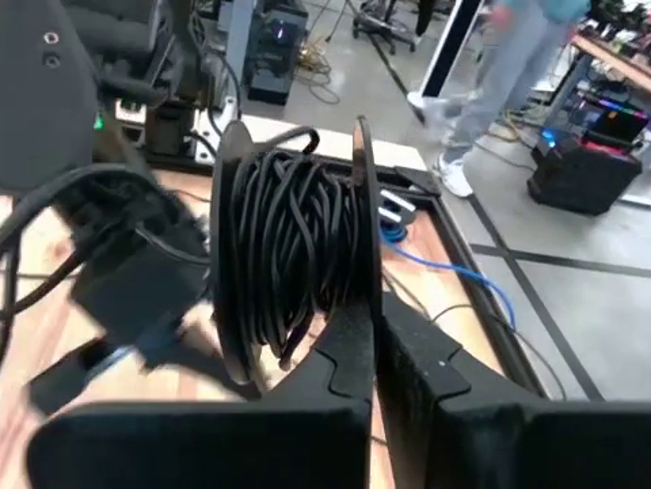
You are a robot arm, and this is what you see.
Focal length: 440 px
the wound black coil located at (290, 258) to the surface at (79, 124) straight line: 116 millimetres
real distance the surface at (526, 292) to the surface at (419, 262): 1555 millimetres
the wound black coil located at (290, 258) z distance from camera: 113 millimetres
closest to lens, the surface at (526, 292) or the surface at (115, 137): The surface at (115, 137)
